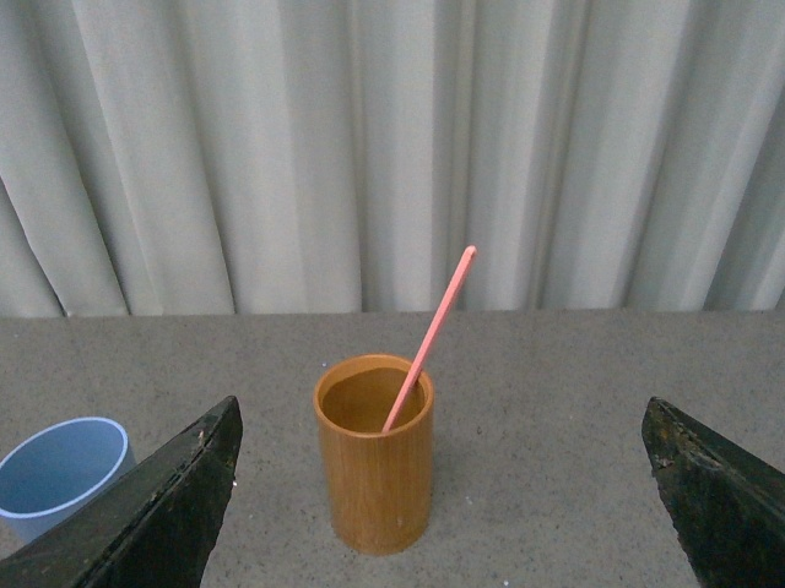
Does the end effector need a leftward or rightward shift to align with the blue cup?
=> Left.
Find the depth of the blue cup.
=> 0.310 meters.
